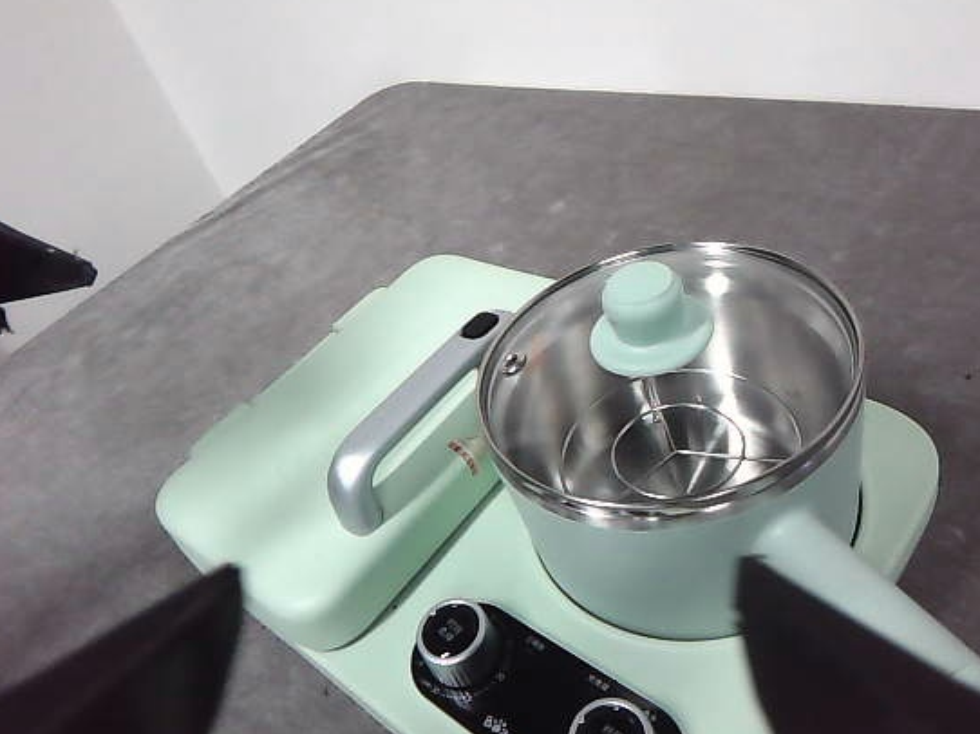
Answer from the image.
**Current distance from fingertips to the steel handle @ (x=378, y=431)?
A: 27.3 cm B: 38.8 cm**
A

